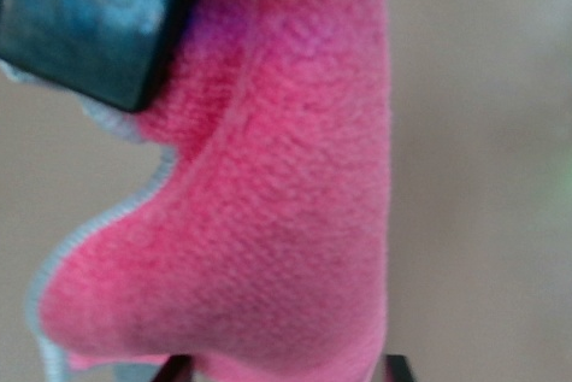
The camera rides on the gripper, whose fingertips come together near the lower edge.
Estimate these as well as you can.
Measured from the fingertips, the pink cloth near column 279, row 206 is 10.4 cm away.
